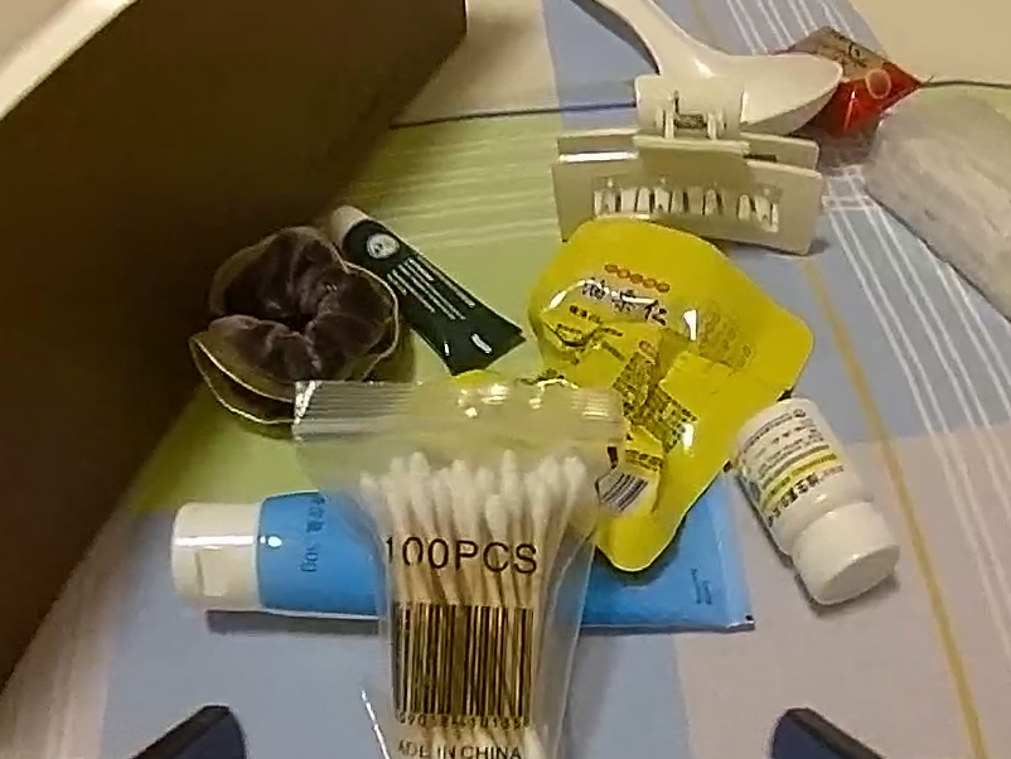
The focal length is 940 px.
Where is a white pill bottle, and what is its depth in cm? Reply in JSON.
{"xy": [814, 497], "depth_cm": 21.5}
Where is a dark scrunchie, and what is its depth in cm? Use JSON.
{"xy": [298, 327], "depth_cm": 25.9}
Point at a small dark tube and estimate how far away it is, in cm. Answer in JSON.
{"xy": [424, 283], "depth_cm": 28.4}
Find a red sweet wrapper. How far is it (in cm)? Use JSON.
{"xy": [865, 87], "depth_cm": 30.9}
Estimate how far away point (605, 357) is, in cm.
24.9
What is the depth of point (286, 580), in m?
0.216
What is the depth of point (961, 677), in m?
0.211
